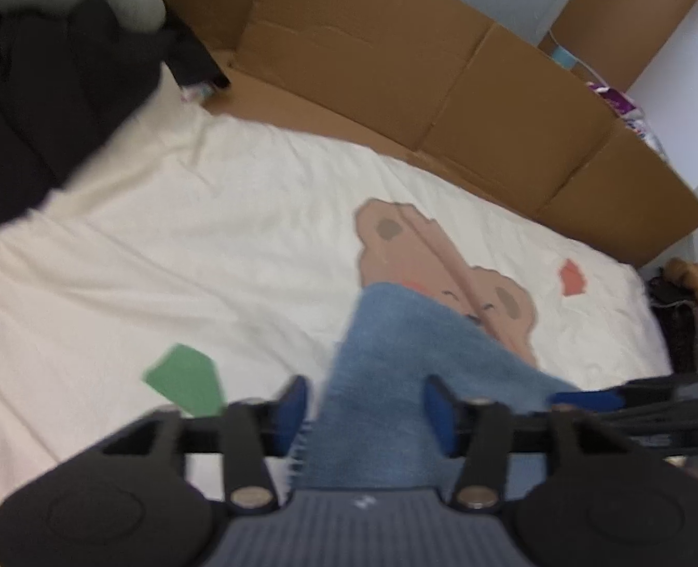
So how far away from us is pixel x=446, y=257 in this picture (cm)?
approximately 33.1 centimetres
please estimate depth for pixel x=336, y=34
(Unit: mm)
approximately 393 millimetres
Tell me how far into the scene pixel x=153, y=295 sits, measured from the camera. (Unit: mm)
approximately 208 millimetres
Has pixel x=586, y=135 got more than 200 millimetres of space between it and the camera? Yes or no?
yes
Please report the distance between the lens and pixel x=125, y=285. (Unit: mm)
approximately 202 millimetres
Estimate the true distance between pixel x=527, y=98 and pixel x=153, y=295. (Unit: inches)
approximately 17.4 inches
